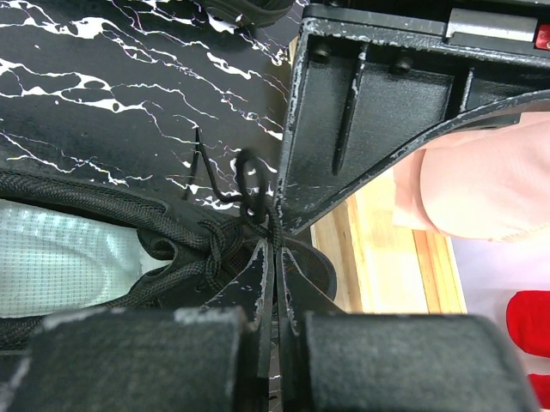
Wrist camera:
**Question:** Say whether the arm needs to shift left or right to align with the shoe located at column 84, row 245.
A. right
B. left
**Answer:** B

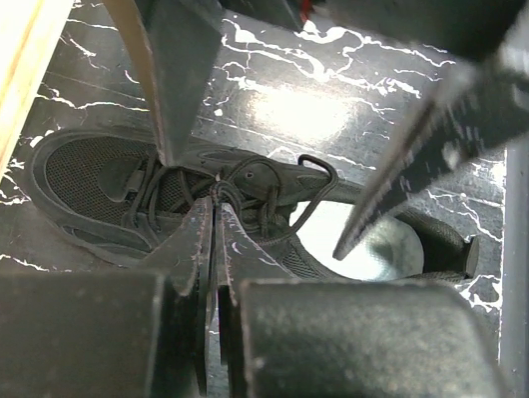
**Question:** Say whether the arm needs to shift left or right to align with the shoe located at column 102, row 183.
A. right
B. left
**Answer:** B

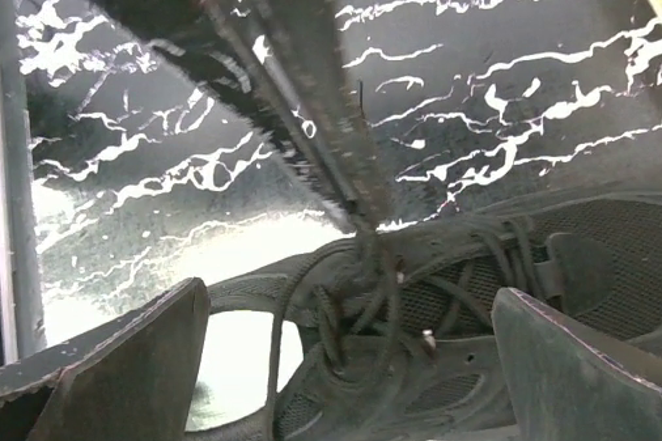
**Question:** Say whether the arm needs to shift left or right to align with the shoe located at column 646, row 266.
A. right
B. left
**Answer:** A

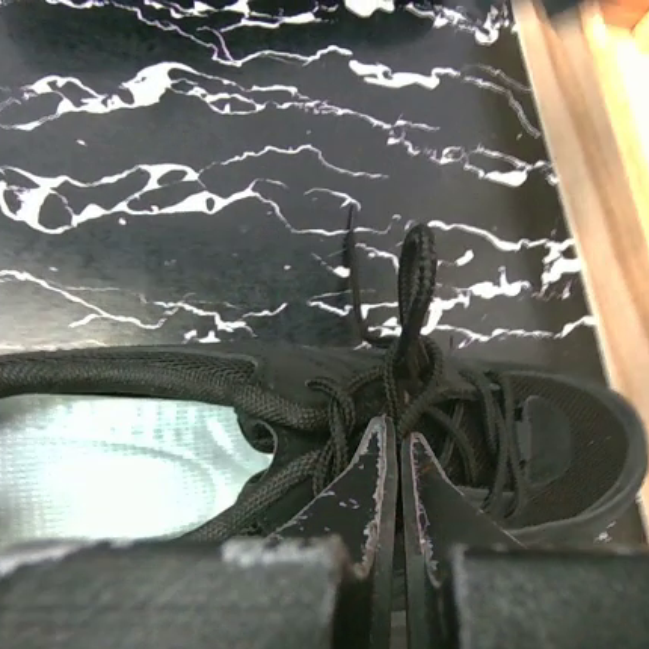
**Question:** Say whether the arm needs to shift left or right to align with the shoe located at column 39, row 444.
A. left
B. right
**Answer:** A

